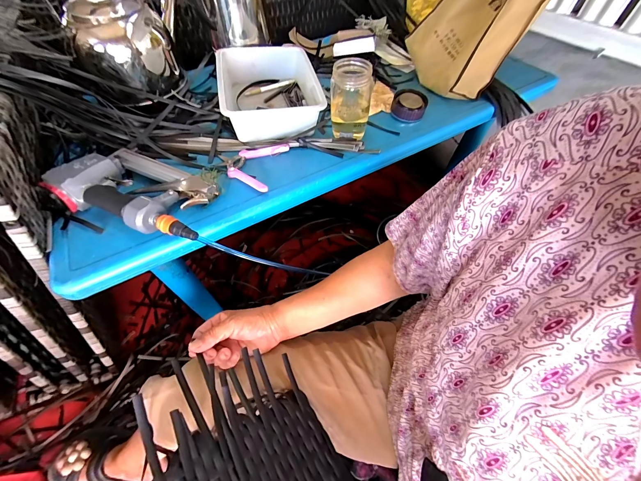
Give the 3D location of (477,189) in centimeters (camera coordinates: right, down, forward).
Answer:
(11.1, -3.6, 19.6)

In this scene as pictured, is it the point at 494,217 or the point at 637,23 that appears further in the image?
the point at 637,23

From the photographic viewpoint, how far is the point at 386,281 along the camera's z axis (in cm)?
41.3

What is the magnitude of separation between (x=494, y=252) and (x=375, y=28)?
2.791ft

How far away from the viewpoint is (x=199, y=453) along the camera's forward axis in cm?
28.3

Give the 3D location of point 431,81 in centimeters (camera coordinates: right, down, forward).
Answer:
(28.6, -41.2, 71.3)

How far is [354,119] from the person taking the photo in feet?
1.85

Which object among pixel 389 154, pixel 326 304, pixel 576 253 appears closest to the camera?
pixel 576 253

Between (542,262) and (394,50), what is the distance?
86.9cm

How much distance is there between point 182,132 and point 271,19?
1.654 feet

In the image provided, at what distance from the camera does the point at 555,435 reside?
161 millimetres

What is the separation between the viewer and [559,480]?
0.535 feet

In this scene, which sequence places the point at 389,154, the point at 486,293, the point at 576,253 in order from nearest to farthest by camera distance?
1. the point at 576,253
2. the point at 486,293
3. the point at 389,154

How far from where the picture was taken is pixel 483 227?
0.21 metres

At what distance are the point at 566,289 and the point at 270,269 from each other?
0.87 meters

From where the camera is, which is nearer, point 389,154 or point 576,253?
point 576,253

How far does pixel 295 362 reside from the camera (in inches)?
16.16

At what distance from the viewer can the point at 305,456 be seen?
1.068ft

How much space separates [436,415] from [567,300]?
14.7 cm

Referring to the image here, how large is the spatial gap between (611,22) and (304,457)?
43.92 inches

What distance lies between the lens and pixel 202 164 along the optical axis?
554 millimetres

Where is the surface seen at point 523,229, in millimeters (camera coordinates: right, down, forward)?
(135, -7, 183)

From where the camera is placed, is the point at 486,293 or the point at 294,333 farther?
the point at 294,333
